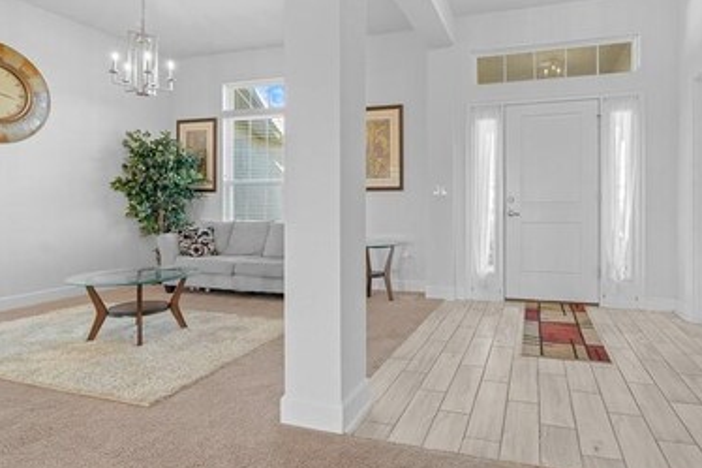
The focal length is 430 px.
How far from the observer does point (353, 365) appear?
2.11 metres

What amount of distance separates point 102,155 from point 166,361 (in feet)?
11.9

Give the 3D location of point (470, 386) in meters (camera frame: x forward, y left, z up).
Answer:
(2.41, -0.69, -0.84)

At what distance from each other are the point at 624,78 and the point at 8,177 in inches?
243

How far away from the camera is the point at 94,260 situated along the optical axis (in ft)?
18.8

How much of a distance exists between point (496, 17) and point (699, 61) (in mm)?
1997

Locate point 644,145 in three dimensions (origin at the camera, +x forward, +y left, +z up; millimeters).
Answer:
(3688, -2838, 846)

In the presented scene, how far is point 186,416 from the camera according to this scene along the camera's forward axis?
2286 millimetres

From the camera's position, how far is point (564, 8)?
393 centimetres

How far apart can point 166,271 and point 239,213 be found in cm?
270

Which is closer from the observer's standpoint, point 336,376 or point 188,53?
point 336,376

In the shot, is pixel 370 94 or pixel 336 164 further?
pixel 370 94

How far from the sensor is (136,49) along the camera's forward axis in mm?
3858

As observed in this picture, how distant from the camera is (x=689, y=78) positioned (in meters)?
3.15

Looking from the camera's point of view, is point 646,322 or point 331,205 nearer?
point 331,205

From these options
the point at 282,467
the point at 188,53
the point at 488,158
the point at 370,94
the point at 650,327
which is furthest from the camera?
the point at 188,53

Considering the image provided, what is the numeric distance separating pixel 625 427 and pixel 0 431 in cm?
281

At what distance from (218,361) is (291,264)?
128 centimetres

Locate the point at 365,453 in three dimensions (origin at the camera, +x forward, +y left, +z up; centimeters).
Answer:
(183, -8, -87)

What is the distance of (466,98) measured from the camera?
446 centimetres

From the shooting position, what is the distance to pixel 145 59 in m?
3.83

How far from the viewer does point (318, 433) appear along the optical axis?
2018mm

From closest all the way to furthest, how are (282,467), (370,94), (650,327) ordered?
(282,467) → (650,327) → (370,94)
